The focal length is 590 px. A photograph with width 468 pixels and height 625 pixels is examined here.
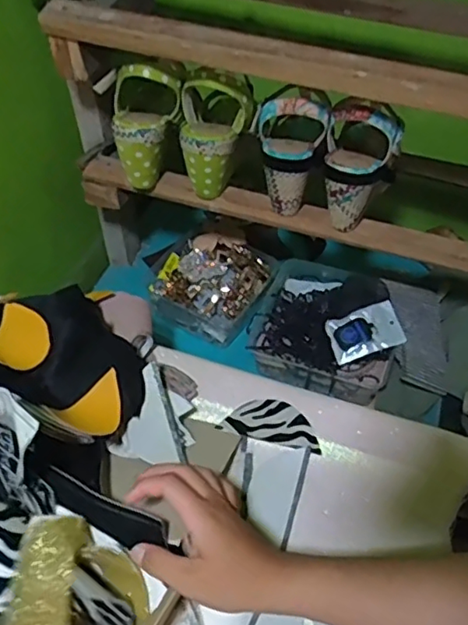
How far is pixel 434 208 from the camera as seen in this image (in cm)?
100.5

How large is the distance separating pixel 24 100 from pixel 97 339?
334 millimetres

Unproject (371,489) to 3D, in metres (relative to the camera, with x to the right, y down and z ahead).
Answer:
(0.142, 0.184, 0.608)

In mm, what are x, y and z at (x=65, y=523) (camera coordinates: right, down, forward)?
(-126, 158, 455)

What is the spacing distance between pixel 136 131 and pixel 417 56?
0.392m

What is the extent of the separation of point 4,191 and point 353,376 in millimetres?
519

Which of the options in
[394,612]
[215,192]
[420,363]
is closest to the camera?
[394,612]

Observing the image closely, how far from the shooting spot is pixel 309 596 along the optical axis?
0.419 metres

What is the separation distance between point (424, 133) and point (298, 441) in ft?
1.387

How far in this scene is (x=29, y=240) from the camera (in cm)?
84.0

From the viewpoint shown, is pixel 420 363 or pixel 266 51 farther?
pixel 420 363

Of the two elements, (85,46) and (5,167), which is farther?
(5,167)

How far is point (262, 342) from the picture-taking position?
0.827 m

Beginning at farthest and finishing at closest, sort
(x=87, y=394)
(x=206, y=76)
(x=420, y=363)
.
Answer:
(x=420, y=363) > (x=206, y=76) > (x=87, y=394)

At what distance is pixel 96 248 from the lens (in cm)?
96.8

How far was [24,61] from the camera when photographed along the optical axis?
69.9 centimetres

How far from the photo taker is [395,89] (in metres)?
0.535

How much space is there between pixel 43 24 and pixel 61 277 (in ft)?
1.303

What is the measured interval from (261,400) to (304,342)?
176 mm

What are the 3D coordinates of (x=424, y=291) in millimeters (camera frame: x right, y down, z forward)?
(288, -31, 879)

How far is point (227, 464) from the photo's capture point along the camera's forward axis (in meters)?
0.615

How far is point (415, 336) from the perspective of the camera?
31.87 inches

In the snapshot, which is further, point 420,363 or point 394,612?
point 420,363
